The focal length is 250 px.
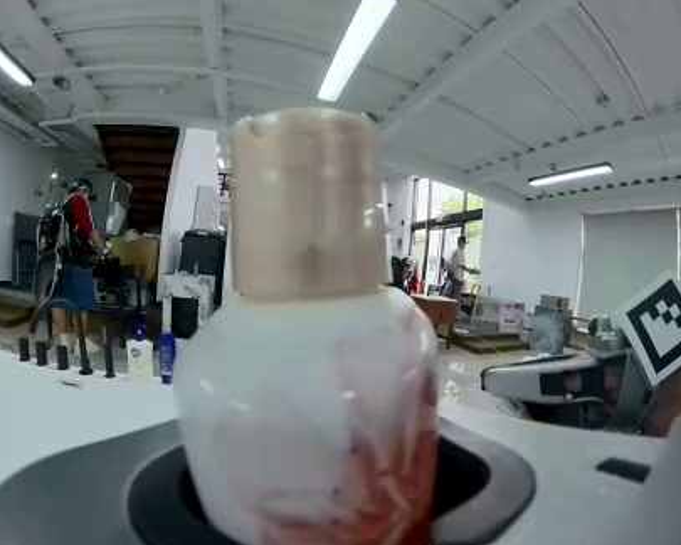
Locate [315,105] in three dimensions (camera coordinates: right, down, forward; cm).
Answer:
(-28.2, -193.2, 261.4)

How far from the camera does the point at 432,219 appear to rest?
6593 millimetres

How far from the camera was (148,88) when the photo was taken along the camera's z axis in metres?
2.061

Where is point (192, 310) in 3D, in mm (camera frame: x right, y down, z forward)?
(-1469, 373, 2283)

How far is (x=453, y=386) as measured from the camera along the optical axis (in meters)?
2.384

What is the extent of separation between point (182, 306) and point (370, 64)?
9.488 feet

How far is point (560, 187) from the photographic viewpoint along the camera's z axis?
365.0cm

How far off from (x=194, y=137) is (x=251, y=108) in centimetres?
101.2

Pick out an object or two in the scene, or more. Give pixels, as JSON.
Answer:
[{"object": "bottle", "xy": [311, 433]}]

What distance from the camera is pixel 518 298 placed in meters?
4.822

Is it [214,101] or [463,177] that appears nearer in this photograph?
[214,101]

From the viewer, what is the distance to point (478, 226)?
5.754m

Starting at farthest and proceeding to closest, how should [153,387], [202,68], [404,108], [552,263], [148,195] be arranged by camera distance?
[552,263], [148,195], [404,108], [202,68], [153,387]

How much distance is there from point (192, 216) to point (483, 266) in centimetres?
624.7

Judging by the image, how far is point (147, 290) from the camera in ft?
8.858

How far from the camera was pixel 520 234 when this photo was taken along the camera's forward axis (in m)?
4.862

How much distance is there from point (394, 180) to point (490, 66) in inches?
222.61

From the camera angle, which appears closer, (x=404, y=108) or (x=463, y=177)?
(x=404, y=108)
